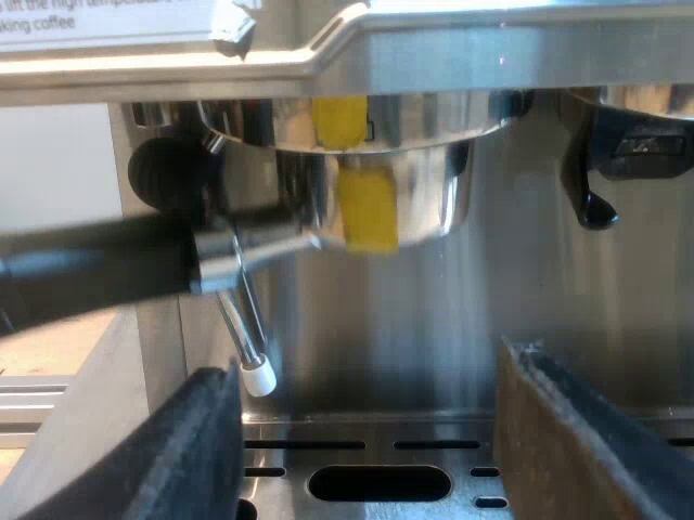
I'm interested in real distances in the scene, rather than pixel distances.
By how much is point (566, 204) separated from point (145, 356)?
0.190 meters

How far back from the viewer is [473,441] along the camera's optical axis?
0.926 ft

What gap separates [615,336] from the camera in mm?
281

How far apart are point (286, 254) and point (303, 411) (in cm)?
11.8

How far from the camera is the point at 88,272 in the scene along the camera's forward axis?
0.176 meters

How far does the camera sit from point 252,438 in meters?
0.291

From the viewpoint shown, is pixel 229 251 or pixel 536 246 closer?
pixel 229 251

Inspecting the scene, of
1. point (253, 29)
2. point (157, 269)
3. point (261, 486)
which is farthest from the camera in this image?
point (261, 486)

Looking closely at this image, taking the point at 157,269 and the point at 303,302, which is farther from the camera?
the point at 303,302

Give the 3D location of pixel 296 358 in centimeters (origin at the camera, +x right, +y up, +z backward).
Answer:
(-2.6, -3.8, -29.1)

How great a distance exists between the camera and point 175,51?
130mm

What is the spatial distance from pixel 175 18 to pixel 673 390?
259 mm

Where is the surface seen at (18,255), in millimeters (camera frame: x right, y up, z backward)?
(-85, 4, -168)

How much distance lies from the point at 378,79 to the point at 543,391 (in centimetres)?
6.8

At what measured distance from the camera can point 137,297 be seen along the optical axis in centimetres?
18.6

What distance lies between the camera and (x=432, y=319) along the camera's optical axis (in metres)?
0.281

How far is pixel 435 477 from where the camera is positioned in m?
0.267

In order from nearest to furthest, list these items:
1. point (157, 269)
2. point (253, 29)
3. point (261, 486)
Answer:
point (253, 29) → point (157, 269) → point (261, 486)

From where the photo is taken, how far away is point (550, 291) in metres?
0.274

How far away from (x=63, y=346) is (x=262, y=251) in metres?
0.325

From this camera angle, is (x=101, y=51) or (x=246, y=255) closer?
(x=101, y=51)

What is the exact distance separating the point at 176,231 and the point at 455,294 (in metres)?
0.128

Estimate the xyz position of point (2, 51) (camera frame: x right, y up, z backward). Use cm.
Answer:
(-7.0, 4.4, -13.1)
